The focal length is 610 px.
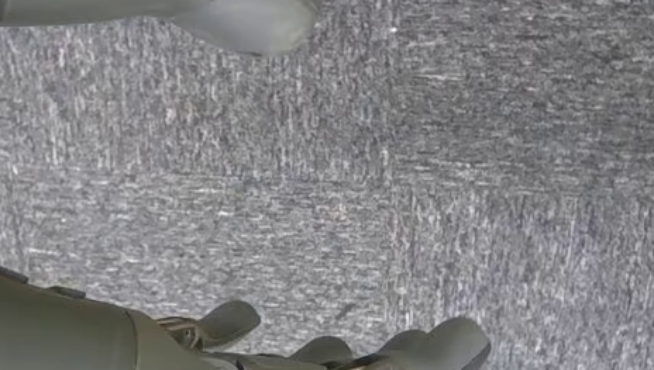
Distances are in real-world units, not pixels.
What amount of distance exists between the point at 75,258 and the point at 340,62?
454 millimetres

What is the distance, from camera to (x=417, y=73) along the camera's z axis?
67.5 centimetres

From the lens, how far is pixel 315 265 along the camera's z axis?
2.507ft

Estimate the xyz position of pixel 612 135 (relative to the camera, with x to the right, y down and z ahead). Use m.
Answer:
(0.308, -0.053, 0.657)

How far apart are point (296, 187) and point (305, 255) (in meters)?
0.089

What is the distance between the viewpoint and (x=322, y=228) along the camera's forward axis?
0.748 metres

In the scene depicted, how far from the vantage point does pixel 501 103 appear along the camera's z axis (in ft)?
2.193

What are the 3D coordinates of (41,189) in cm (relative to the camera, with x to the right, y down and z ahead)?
(-38.1, 0.6, 80.3)

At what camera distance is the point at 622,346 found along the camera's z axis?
724 millimetres

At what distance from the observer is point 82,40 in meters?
0.732

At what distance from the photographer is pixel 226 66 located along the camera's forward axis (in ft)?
2.332

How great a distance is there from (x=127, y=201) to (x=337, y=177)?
0.280m

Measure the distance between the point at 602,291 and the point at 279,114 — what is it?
0.431 meters

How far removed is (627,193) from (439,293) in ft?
0.796

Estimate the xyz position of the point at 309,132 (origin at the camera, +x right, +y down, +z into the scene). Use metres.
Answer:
(-0.021, -0.061, 0.716)

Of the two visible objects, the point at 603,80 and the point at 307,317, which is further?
the point at 307,317

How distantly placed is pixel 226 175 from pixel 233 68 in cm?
13.2

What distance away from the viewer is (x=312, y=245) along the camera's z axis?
0.757m

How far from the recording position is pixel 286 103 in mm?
710
